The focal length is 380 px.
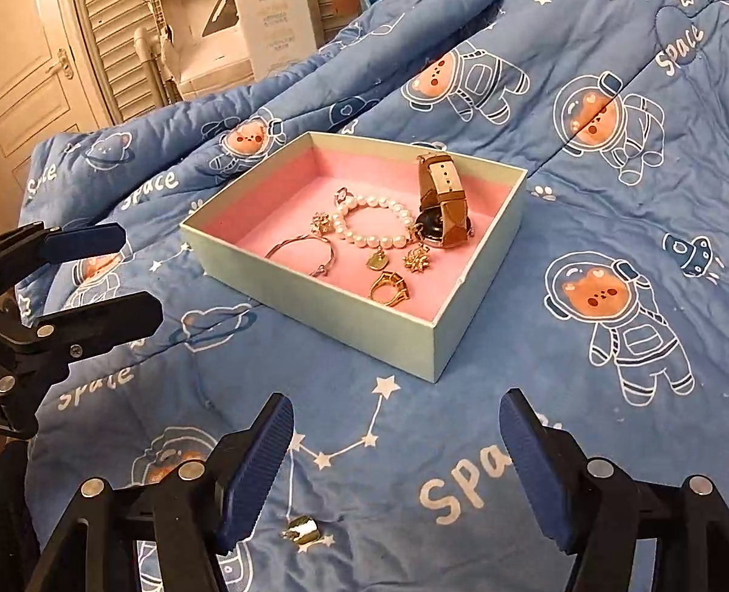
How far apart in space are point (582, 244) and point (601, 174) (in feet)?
0.260

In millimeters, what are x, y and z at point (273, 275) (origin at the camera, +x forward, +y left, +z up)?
(203, 51, 12)

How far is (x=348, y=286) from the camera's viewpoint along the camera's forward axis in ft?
0.803

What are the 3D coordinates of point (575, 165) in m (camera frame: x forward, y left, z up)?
(0.264, -0.175, 0.111)

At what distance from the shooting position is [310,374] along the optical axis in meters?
0.201

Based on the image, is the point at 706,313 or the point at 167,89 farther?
the point at 167,89

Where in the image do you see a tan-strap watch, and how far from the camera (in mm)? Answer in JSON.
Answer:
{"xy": [439, 199], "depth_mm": 224}

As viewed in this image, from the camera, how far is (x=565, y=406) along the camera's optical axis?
15.9 centimetres

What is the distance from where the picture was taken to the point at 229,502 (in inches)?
2.62

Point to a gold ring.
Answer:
(389, 287)

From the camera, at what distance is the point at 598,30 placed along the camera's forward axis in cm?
20.3

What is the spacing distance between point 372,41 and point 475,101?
0.122 meters

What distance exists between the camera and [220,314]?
24.4 cm

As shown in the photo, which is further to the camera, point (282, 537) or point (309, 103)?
point (309, 103)

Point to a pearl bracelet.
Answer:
(376, 219)

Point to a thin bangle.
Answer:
(303,254)

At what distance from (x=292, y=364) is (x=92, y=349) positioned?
0.386ft

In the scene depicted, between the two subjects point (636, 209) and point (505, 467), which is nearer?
point (505, 467)

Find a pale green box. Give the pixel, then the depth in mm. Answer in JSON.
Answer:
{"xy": [338, 307], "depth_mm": 184}

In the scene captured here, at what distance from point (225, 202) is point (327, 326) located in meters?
0.141

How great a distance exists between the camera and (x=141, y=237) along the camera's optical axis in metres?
0.307

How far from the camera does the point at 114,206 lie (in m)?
0.341
